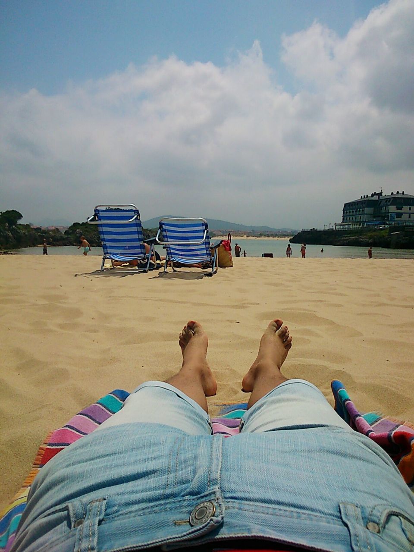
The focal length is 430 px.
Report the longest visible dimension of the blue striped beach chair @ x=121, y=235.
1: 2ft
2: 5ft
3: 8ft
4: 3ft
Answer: 4: 3ft
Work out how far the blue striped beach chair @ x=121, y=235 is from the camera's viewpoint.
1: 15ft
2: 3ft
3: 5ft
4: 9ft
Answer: 1: 15ft
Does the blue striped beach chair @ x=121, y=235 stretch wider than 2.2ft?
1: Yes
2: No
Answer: 2: No
